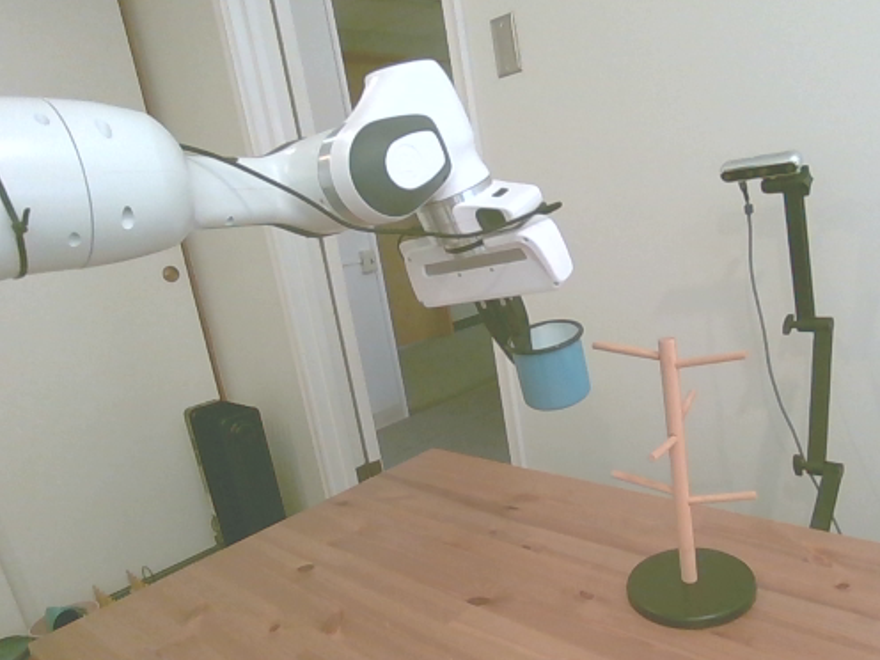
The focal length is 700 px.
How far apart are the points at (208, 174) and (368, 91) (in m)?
0.161
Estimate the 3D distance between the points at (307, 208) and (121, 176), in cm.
22.6
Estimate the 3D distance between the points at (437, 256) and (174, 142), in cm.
31.9
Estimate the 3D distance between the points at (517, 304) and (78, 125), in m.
0.444
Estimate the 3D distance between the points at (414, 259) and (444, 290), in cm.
4.8
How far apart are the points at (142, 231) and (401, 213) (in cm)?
22.7
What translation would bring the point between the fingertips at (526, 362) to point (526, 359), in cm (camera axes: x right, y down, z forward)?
0.0, -0.4, -1.6
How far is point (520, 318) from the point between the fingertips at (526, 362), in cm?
6.1
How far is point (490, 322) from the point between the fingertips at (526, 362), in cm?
6.7
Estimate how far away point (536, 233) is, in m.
0.699
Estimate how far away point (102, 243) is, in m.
0.456
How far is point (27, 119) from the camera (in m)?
0.420
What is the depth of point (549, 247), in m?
0.708
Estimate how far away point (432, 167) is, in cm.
64.4
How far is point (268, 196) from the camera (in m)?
0.661
